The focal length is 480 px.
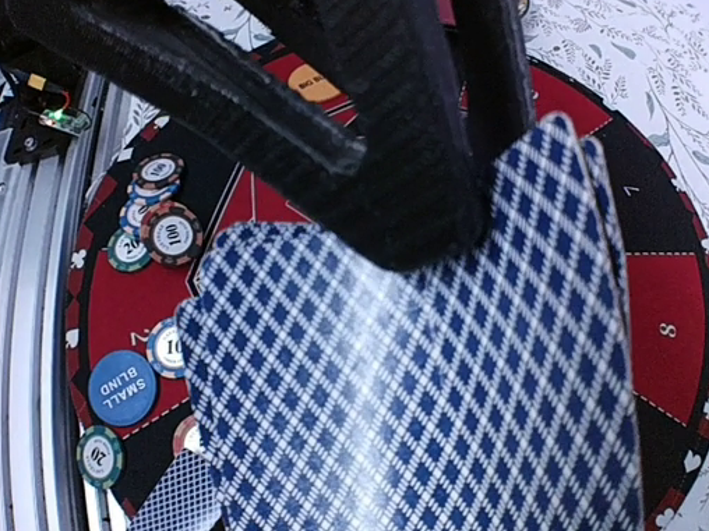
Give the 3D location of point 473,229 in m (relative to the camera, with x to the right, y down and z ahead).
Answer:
(0.013, -0.004, 0.052)

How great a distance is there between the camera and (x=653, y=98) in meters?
0.376

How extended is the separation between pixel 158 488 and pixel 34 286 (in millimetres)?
180

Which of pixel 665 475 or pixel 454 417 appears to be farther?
pixel 665 475

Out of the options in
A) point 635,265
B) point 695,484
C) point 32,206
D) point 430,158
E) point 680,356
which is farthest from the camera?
point 32,206

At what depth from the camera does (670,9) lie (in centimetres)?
45.9

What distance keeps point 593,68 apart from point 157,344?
0.442m

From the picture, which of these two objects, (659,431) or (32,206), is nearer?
(659,431)

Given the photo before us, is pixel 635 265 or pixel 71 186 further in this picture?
pixel 71 186

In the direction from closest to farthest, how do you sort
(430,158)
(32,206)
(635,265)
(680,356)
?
1. (430,158)
2. (680,356)
3. (635,265)
4. (32,206)

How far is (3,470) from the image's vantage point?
239mm

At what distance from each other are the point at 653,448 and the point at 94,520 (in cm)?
35.7

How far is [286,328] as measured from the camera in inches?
2.40

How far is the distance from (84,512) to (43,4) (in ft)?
1.006

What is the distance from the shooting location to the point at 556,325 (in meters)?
0.048

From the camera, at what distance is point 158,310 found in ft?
0.945

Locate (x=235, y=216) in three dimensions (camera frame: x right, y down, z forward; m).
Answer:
(-0.082, -0.033, 0.318)

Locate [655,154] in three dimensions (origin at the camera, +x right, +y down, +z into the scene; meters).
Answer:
(0.257, -0.094, 0.341)

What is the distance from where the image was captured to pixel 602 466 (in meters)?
0.040

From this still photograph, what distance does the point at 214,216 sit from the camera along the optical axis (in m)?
0.318

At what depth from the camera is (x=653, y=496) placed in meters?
0.227

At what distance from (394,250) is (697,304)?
0.331m

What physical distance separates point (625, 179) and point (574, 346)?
1.150 feet
